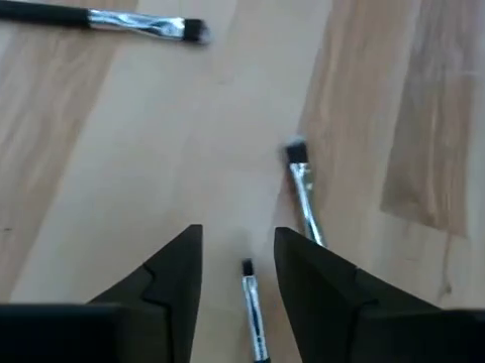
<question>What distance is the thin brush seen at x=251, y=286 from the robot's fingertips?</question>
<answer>My estimate: 3.1 cm.</answer>
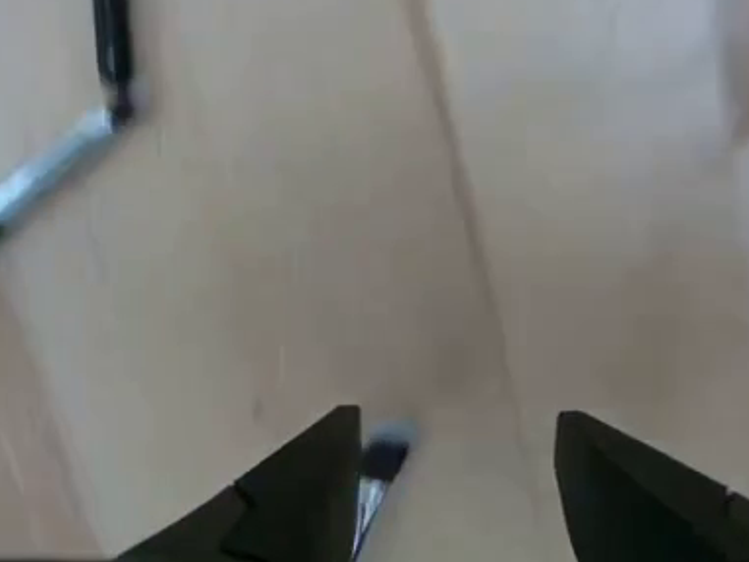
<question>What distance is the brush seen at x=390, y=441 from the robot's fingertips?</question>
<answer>My estimate: 1.9 cm.</answer>
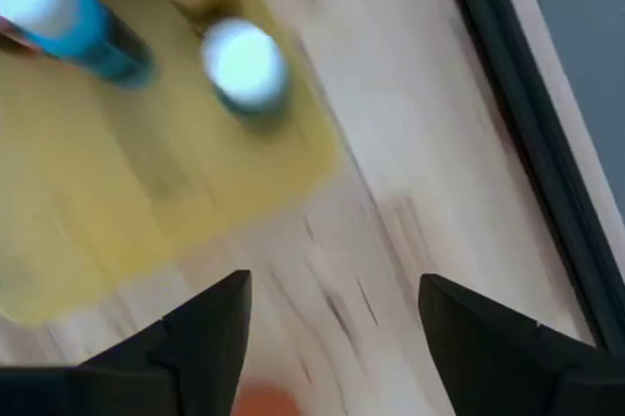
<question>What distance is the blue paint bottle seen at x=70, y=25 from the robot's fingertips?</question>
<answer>My estimate: 15.8 cm.</answer>
